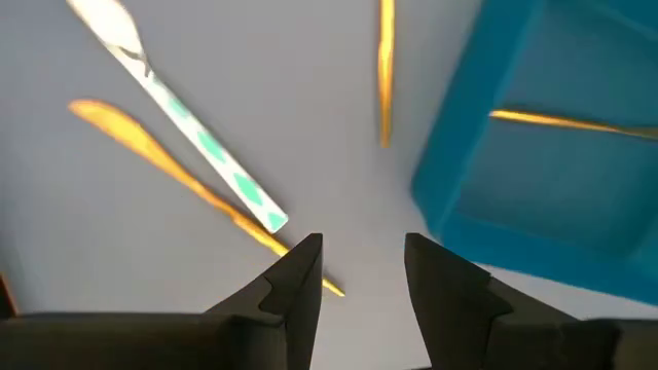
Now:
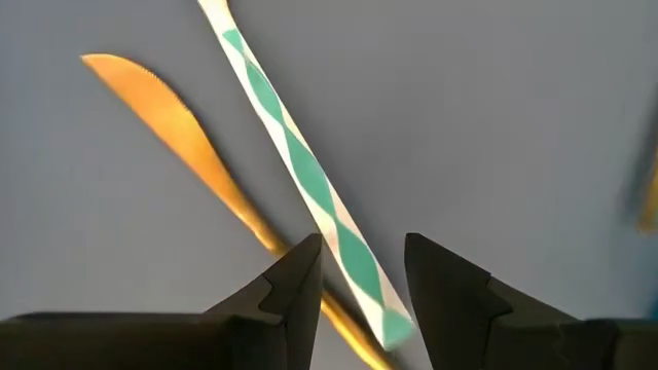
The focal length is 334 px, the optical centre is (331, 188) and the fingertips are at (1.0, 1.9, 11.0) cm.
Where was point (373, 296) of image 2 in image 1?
[257, 203]
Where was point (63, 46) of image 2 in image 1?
[50, 97]
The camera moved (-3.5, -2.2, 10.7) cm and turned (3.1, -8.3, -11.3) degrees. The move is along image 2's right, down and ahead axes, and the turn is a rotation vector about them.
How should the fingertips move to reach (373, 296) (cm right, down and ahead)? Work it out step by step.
In image 1: (257, 203)
Lens distortion: small
Corrected for the turn = (257, 203) rotated by (-3.1, 8.3, 11.3) degrees = (303, 211)
Shift in y = 211 - 296 = -85 px
Pixels from centre = 211 - 188 = 23 px
Depth = (focal length * move down - pixels from centre * move ahead) / shift = (334 * (-2.2) - 23 * 10.7) / (-85) = (-734.8 - 246.1) / (-85) = -980.9 / (-85) = 11.5 cm
Right of the camera = (x - centre x) * depth / focal length = (373 - 331) * 11.5 / 334 = 1.4 cm
Down from the camera = (y - centre y) * depth / focal length = (296 - 188) * 11.5 / 334 = 3.7 cm
Offset = (right, down, depth) - fingertips = (1.4, 3.7, 11.5) - (1.0, 1.9, 11.0) = (0.4, 1.8, 0.5) cm
If I closed now, would that point be between the fingertips? no
